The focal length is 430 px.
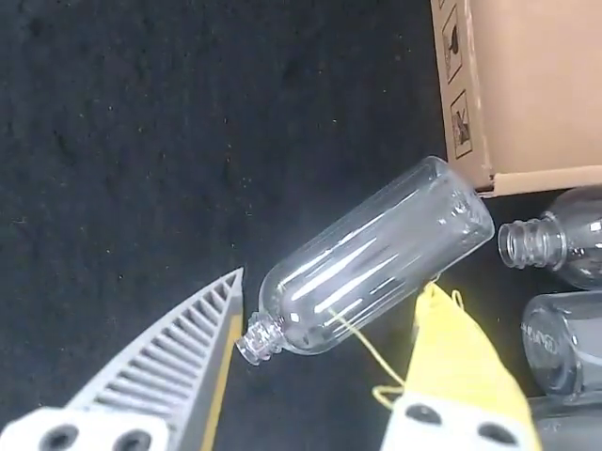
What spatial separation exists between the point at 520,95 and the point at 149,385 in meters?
0.19

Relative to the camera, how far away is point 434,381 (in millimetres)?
88

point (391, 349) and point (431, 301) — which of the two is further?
point (391, 349)

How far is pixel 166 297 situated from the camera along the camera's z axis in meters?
0.21

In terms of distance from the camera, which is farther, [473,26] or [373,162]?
[373,162]

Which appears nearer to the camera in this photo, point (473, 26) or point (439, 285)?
point (473, 26)

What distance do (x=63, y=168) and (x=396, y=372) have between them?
7.65 inches

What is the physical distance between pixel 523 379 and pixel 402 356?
0.173ft

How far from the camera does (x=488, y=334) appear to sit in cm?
19.3

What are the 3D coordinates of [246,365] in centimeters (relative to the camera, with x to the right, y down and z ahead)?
(-2.1, 7.0, 20.8)

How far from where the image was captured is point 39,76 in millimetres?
226

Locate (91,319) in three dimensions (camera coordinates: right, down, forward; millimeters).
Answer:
(-101, 51, 219)

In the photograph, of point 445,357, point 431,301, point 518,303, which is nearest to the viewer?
point 445,357

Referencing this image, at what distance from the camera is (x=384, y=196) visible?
163mm

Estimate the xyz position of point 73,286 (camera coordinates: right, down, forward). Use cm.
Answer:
(-11.1, 3.4, 22.0)

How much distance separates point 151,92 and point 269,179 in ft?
0.25

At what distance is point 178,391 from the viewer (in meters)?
0.08

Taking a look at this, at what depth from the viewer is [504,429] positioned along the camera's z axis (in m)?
0.07

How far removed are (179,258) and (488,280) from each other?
0.15m

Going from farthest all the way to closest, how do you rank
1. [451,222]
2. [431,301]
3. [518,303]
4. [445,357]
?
1. [518,303]
2. [451,222]
3. [431,301]
4. [445,357]

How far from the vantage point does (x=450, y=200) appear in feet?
0.50

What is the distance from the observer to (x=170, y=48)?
0.22 meters
